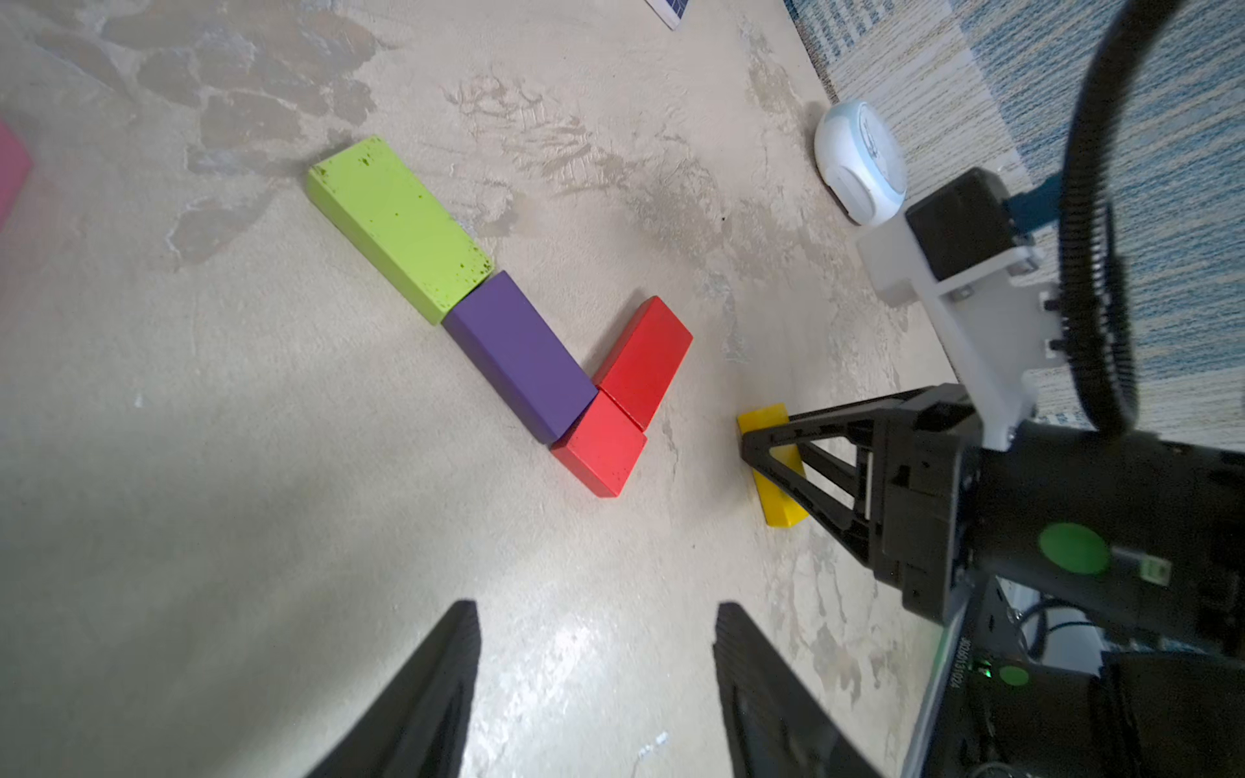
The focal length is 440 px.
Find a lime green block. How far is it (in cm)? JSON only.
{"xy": [365, 190], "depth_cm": 15.2}
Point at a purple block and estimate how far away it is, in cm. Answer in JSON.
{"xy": [495, 325], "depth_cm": 16.5}
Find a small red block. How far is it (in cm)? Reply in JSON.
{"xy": [637, 371], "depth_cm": 20.0}
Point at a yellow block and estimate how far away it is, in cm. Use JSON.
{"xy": [784, 514], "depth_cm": 23.6}
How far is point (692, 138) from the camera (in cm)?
30.4
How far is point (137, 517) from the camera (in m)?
0.111
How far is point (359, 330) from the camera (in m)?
0.153
